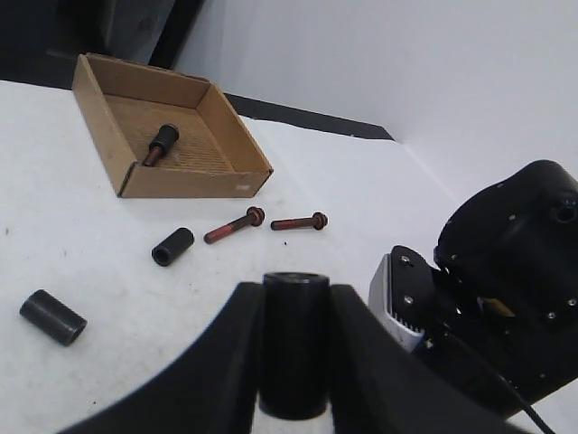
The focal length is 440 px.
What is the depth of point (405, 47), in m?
0.886
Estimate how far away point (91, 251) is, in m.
0.321
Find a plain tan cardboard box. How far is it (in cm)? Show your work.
Pixel: (194, 183)
Endpoints: (85, 120), (268, 161)
Apparent span = √((268 - 85)² + (161 - 120)²) = 188 px
Real span ≈ 17.7 cm
Depth = focal length × real span / apparent span = 440 × 17.7 / 188 = 41.4 cm
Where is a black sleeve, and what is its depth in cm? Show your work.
Pixel: (293, 363)
Endpoints: (263, 345), (327, 347)
Apparent span = √((327 - 263)² + (347 - 345)²) = 64 px
Real span ≈ 1.6 cm
Depth = focal length × real span / apparent span = 440 × 1.6 / 64 = 11.0 cm
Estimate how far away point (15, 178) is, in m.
0.333
